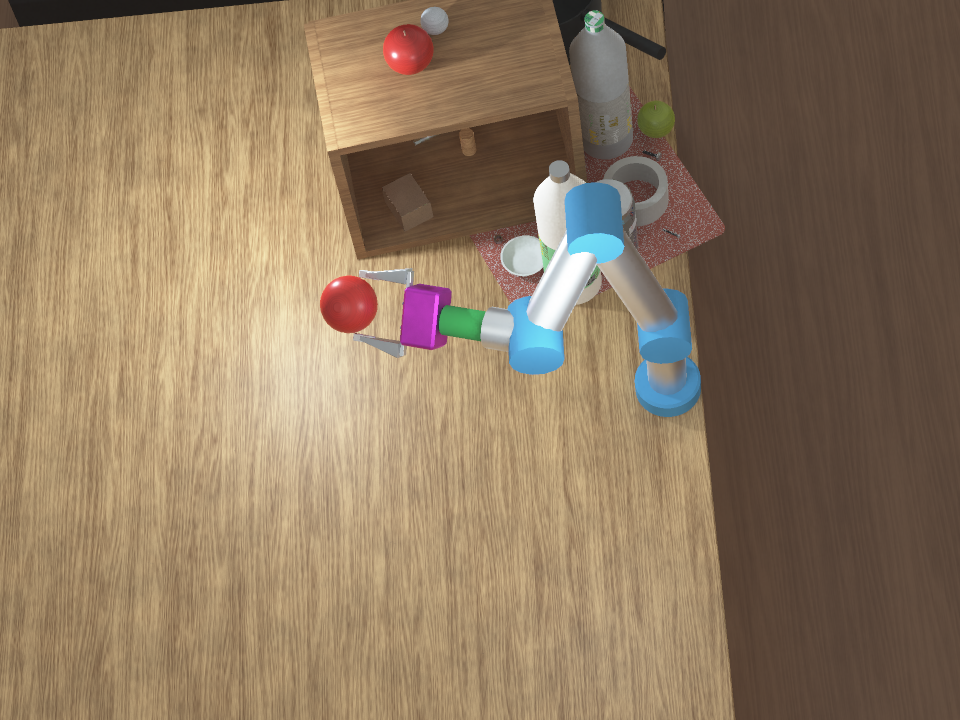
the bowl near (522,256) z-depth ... 3.77 m
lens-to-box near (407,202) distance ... 3.77 m
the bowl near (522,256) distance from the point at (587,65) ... 0.33 m
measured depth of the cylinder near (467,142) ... 3.83 m
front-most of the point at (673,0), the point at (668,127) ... the point at (668,127)
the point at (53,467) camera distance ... 3.67 m
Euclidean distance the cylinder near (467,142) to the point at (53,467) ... 0.84 m
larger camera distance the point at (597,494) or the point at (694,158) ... the point at (694,158)
